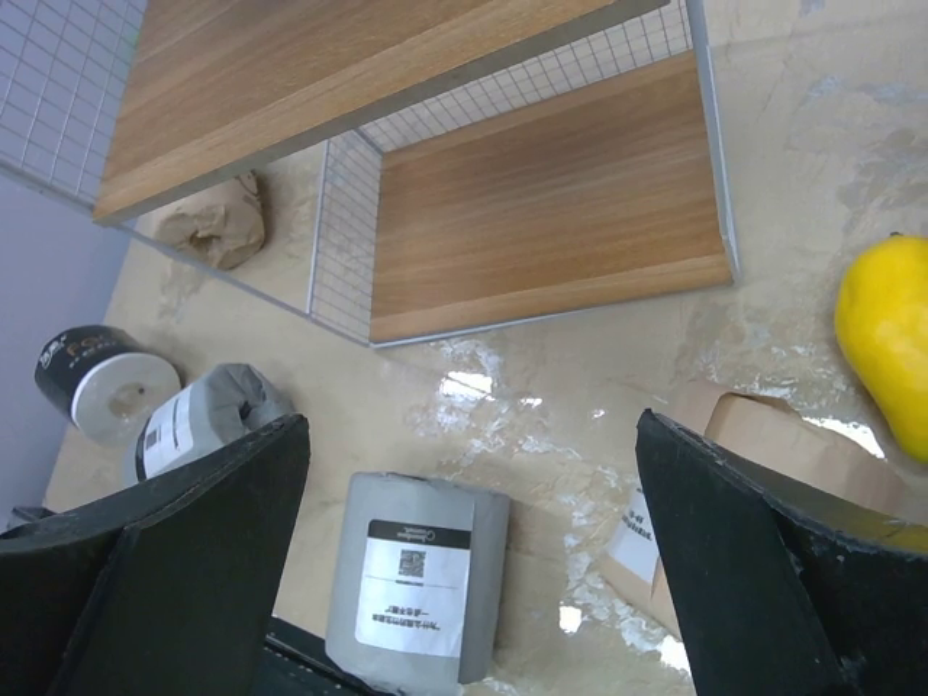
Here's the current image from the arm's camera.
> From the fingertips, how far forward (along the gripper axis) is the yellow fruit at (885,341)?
0.104m
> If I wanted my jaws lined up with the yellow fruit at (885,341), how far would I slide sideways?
right 0.206m
